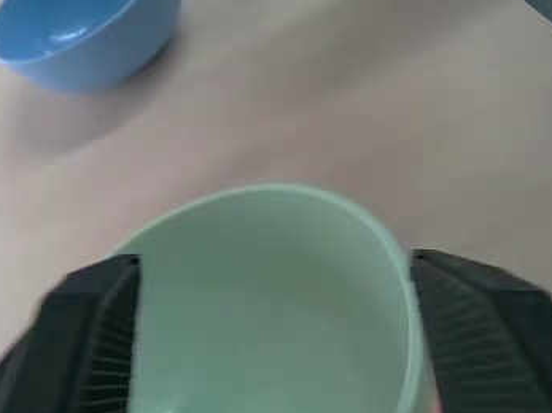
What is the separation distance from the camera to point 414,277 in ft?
0.338

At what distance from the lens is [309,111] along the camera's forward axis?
30.9cm

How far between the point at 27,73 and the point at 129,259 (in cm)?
33.3

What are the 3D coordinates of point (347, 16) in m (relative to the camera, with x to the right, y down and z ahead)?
(0.038, -0.102, 0.344)

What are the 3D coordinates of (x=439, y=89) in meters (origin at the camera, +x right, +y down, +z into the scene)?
(0.071, -0.051, 0.283)

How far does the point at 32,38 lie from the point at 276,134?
0.757 ft

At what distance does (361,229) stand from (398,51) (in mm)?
140

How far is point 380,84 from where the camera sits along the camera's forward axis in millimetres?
300

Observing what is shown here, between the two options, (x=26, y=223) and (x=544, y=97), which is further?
(x=26, y=223)

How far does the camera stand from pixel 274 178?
0.941ft

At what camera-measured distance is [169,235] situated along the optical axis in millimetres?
220

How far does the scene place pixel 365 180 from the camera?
261 mm

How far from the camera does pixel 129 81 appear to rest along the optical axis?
15.61 inches

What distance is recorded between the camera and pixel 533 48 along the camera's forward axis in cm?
27.9

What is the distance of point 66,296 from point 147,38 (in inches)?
12.62

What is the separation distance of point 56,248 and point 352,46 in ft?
0.618

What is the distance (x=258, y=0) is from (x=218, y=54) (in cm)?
4.6

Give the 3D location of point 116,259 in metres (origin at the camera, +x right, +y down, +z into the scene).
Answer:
(-0.024, 0.008, 0.092)

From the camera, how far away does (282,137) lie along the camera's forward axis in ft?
1.000
